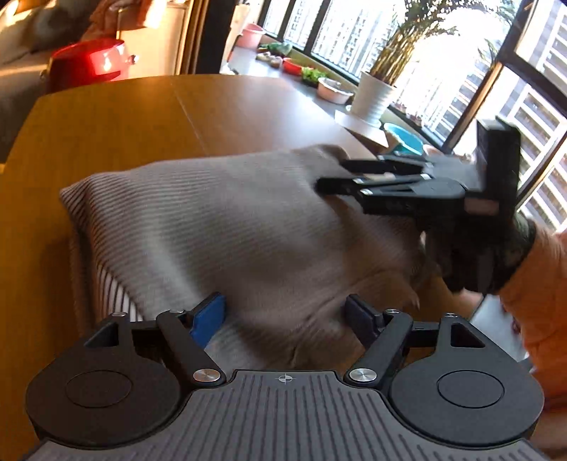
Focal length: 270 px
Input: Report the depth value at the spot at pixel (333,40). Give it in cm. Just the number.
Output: 228.0
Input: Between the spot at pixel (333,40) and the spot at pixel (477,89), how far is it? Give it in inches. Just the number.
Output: 66.3
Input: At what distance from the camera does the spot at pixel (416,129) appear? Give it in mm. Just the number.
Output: 1791
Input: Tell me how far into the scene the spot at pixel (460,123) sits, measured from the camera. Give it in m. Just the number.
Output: 1.515
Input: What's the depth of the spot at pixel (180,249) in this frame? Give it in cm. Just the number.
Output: 15.3
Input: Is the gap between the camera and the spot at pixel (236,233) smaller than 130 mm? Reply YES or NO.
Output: NO
